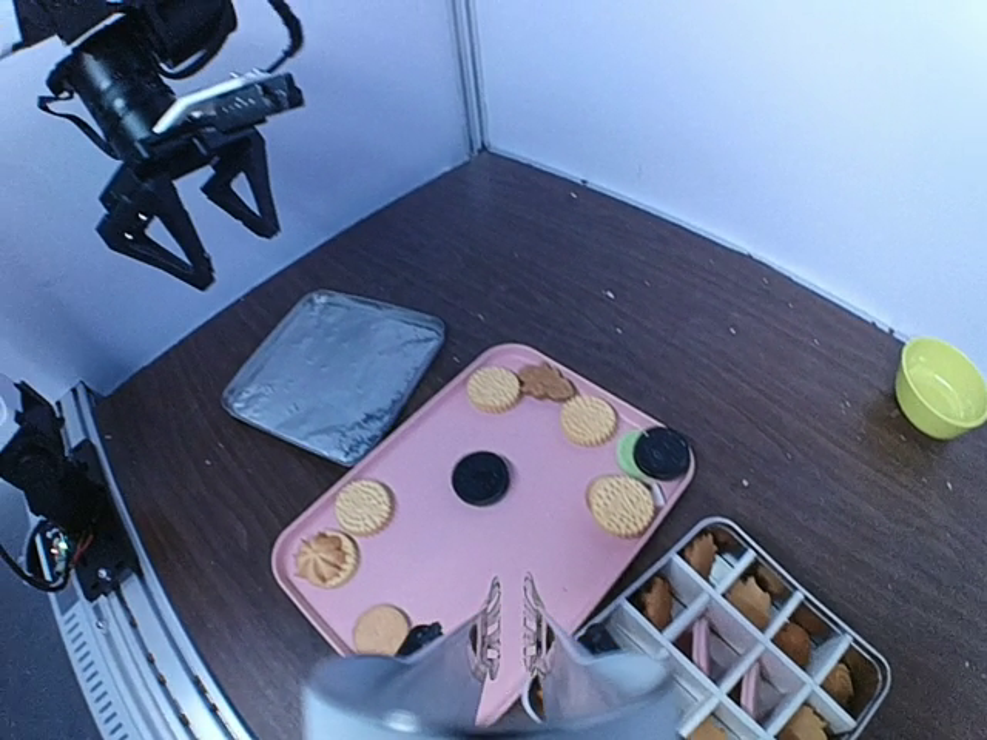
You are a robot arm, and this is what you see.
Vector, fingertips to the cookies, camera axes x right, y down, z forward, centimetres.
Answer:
(-10.9, 5.7, 30.6)
